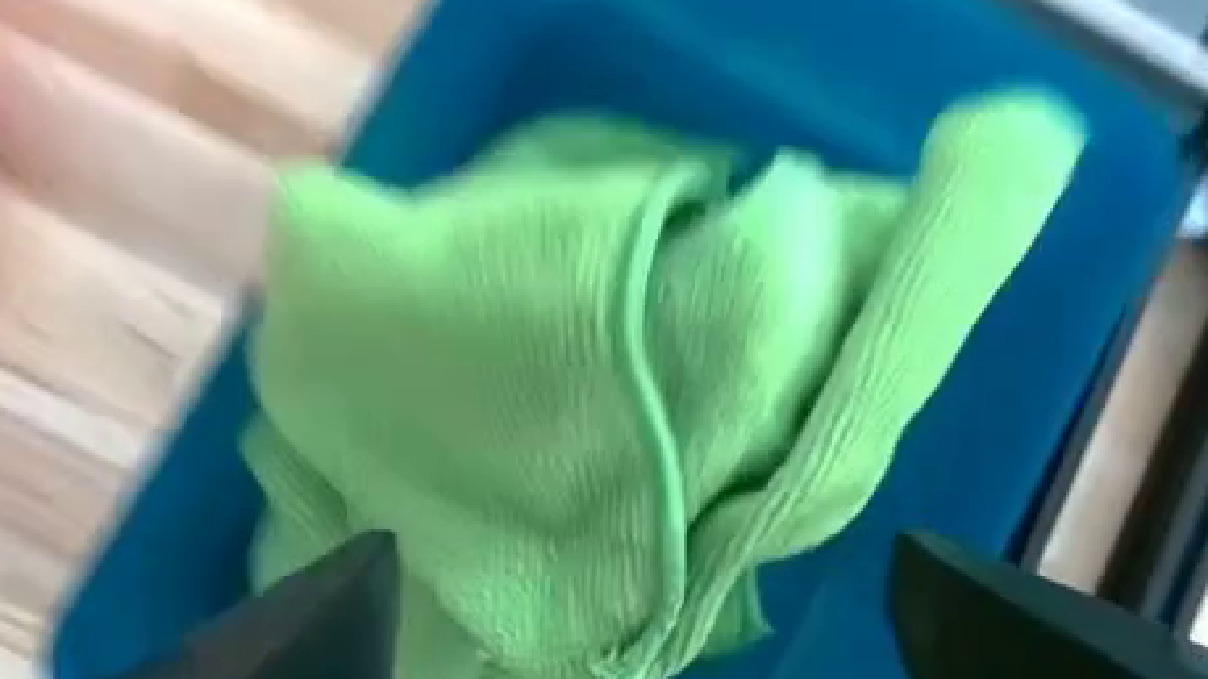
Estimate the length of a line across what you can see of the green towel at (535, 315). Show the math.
Actual span ≈ 13.1 cm
Opposite edges: (305, 170), (854, 518)
Span in pixels = √((854 − 305)² + (518 − 170)²) = 650 px
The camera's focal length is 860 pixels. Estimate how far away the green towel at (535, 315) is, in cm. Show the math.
Distance = focal length × actual span / span in pixels = 860 × 13.1 / 650 = 17.3 cm
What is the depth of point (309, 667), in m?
0.078
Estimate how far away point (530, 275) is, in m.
0.155
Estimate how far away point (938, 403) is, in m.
0.264
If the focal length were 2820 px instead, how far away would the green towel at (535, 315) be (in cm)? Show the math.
Distance = focal length × actual span / span in pixels = 2820 × 13.1 / 650 = 56.8 cm
